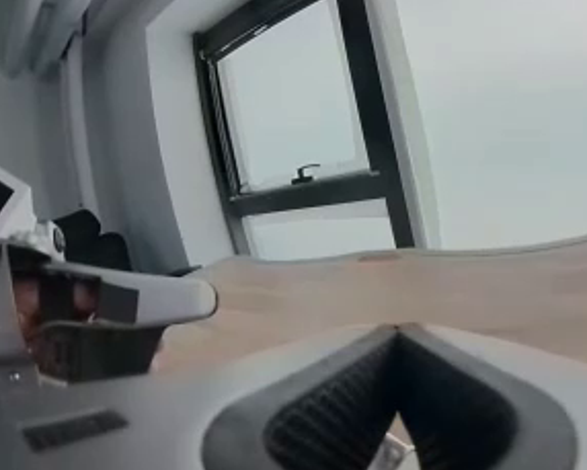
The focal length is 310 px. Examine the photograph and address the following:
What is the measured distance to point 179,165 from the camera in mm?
1451

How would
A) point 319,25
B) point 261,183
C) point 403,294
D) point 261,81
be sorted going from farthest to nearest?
point 261,183 → point 261,81 → point 319,25 → point 403,294

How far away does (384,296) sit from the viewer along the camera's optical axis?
575mm

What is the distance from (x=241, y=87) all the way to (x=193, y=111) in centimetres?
26.5

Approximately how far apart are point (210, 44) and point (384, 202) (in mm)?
1187

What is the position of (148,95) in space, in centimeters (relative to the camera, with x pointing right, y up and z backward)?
(-70.1, 60.4, -136.1)

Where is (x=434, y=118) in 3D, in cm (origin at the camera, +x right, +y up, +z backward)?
(46.3, 39.1, -91.3)

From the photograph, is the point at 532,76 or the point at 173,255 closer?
the point at 532,76

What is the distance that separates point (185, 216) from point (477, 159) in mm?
1256

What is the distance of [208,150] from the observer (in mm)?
1550

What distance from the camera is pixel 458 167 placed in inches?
36.02

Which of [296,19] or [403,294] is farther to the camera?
[296,19]

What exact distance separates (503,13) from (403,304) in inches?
36.11

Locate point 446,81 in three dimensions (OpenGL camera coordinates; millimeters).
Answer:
(484, 502, -840)

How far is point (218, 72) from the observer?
4.839 ft

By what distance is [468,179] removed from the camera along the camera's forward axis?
0.904 metres

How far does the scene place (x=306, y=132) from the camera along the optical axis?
4.195 ft

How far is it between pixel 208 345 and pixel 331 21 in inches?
44.92

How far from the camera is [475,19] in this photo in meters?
0.702

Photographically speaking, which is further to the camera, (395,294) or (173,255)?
(173,255)

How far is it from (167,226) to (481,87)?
57.50 inches

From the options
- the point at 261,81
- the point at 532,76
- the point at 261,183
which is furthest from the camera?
the point at 261,183

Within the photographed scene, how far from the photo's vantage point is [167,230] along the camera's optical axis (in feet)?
5.025
